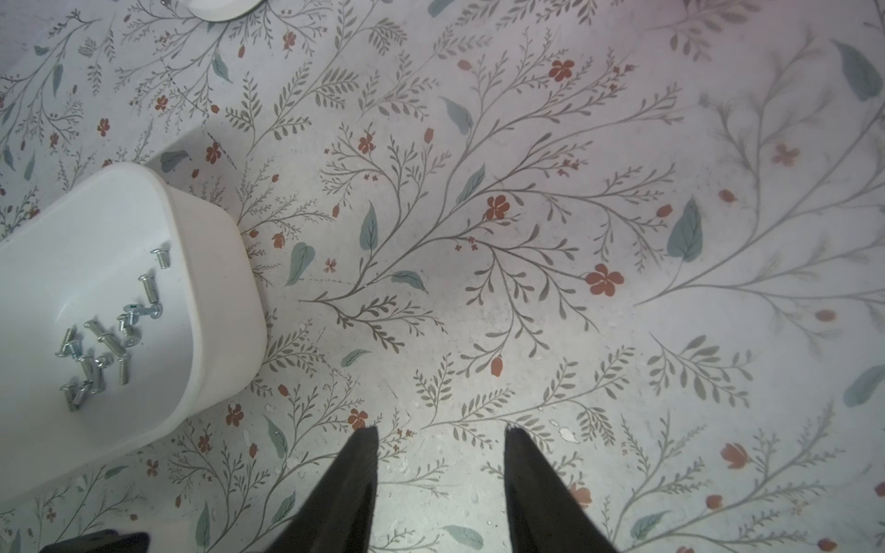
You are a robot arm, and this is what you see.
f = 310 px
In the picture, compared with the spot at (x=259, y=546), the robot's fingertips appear higher.
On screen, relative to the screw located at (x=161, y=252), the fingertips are lower.
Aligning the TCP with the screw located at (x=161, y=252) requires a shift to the left.
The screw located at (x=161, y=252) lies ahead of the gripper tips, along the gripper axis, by 6.8 inches.
